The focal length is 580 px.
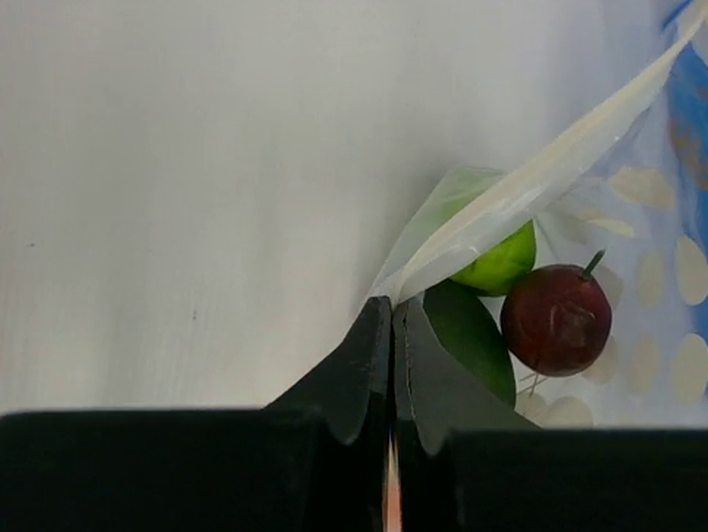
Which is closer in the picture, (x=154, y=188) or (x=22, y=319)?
(x=22, y=319)

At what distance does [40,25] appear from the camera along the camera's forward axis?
29.8 centimetres

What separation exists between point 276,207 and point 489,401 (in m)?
0.266

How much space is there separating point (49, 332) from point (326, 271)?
14.7 cm

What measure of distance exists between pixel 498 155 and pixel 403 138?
0.074m

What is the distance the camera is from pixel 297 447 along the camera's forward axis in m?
0.038

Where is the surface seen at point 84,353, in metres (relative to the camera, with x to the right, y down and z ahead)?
(-0.135, 0.044, 0.298)

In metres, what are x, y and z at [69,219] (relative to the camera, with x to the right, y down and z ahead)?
(-0.144, -0.024, 0.299)

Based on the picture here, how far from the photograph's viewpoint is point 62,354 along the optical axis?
0.968 ft

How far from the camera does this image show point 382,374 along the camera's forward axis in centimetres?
9.5

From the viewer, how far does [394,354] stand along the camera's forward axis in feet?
0.346

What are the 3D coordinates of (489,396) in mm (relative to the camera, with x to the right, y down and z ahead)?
(20, 19, 82)

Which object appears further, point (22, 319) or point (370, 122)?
point (370, 122)

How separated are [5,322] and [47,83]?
122mm

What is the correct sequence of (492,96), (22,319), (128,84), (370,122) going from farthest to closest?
(492,96) > (370,122) > (128,84) > (22,319)

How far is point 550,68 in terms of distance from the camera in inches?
16.22

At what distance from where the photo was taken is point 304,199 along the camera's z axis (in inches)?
13.45

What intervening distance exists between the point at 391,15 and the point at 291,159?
0.400 feet

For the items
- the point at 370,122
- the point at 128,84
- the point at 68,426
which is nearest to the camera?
the point at 68,426

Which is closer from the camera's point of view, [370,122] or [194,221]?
[194,221]

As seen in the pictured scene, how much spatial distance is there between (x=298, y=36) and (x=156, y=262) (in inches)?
6.26

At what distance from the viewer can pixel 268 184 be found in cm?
33.5

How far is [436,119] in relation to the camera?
0.376 m
